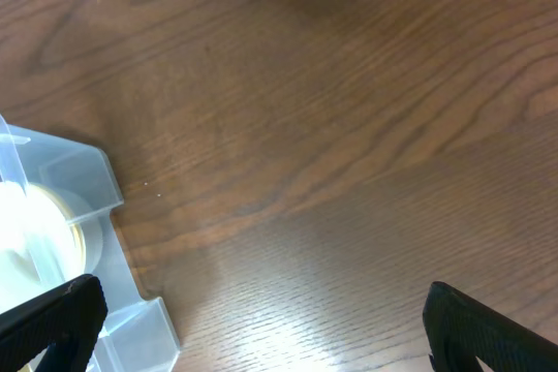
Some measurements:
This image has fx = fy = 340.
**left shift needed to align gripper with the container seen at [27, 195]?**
yes

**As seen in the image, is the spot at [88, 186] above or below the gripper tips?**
above

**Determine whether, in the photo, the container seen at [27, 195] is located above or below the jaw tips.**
above

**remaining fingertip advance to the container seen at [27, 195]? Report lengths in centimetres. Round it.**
12 centimetres

